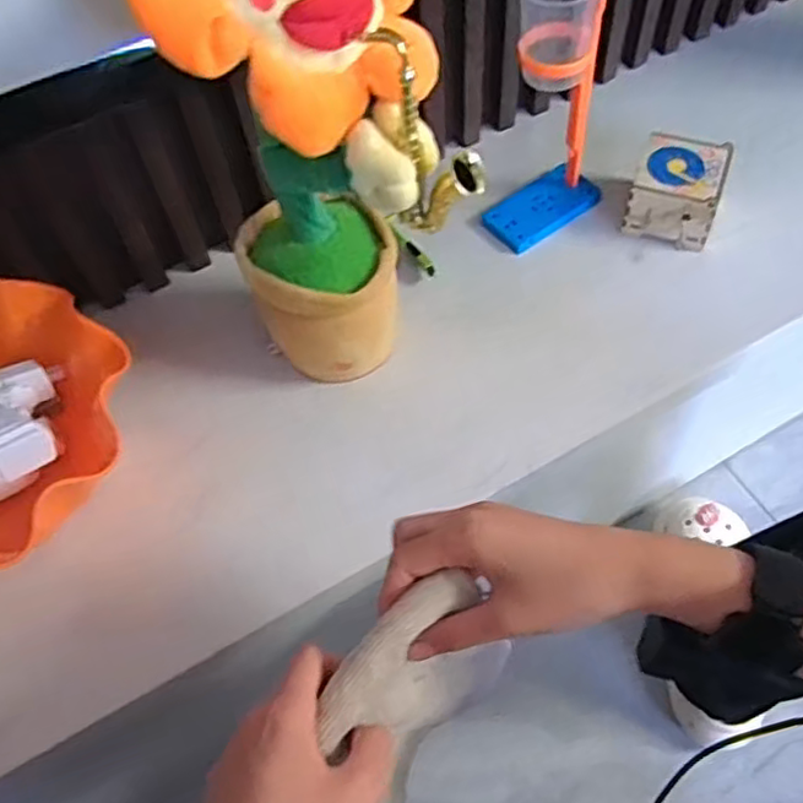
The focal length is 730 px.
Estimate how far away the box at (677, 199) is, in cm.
62.0
